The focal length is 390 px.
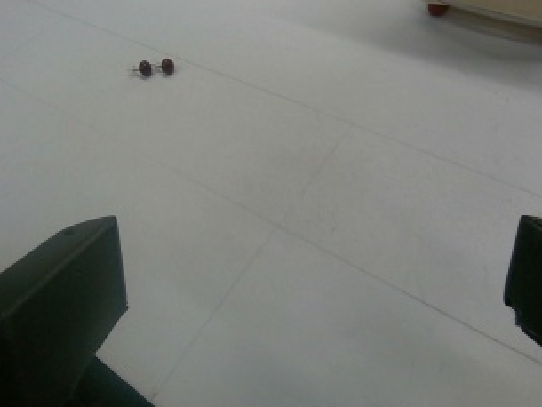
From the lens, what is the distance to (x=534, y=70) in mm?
275

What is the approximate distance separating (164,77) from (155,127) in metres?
0.05

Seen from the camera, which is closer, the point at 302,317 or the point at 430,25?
the point at 302,317

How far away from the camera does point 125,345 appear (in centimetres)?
19.5

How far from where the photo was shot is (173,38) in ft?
1.10

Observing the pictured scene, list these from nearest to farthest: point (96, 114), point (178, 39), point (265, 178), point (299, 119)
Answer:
1. point (265, 178)
2. point (299, 119)
3. point (96, 114)
4. point (178, 39)

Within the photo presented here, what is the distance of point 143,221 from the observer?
23.5 cm

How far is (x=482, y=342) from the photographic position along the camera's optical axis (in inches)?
7.05

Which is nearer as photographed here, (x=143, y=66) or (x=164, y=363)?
(x=164, y=363)

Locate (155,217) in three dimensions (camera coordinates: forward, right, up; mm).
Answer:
(235, -70, -9)

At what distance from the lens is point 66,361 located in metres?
0.07

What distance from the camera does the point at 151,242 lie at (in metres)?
0.23

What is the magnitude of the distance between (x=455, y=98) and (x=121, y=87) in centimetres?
25.0

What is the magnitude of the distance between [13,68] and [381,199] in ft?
1.07

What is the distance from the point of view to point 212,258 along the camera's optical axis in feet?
0.71

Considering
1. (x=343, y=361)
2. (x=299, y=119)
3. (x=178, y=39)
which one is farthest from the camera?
(x=178, y=39)

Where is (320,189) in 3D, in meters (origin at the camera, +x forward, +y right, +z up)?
(0.235, 0.030, 0.009)

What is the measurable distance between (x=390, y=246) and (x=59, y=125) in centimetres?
24.9

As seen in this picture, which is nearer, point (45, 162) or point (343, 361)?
point (343, 361)

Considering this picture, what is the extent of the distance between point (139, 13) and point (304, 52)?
169 mm

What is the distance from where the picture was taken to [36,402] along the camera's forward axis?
2.39 inches

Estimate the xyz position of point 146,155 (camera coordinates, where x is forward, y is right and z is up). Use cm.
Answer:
(26.4, -8.4, 3.3)

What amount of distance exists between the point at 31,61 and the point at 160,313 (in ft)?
0.89
